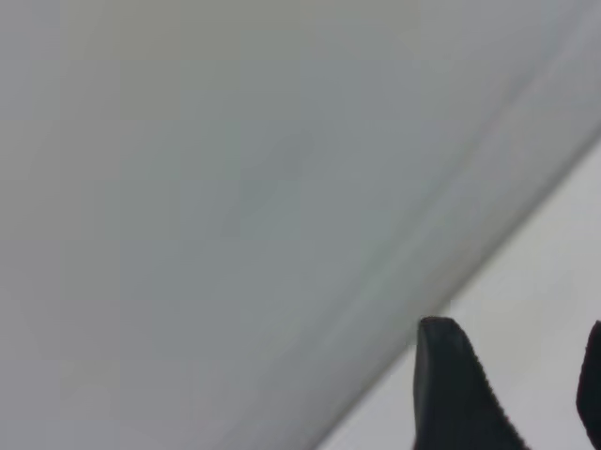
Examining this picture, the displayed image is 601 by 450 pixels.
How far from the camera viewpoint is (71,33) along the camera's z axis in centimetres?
31.5

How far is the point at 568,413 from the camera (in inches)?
15.37

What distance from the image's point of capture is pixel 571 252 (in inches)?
17.03

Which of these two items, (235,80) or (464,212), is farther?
(464,212)

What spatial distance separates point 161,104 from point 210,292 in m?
0.147

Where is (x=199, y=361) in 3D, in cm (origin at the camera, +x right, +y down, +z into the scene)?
(-8.6, 10.3, 46.1)

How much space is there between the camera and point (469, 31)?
40.7 centimetres

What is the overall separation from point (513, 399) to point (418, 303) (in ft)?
0.385

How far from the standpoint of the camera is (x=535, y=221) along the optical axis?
45.9cm

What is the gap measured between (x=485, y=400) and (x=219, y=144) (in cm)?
31.0

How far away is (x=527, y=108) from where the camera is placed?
18.31 inches

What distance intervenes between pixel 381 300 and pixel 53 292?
0.872 feet

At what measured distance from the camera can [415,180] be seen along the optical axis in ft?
1.507

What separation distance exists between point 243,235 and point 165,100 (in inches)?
4.45

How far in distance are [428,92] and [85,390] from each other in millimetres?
334

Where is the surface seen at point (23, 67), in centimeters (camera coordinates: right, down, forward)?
(-15.3, -8.9, 31.2)

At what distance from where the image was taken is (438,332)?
0.118m

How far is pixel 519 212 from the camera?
480 millimetres

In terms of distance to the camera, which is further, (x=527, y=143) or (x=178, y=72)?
(x=527, y=143)

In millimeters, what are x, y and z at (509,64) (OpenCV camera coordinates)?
(152, -127, 437)
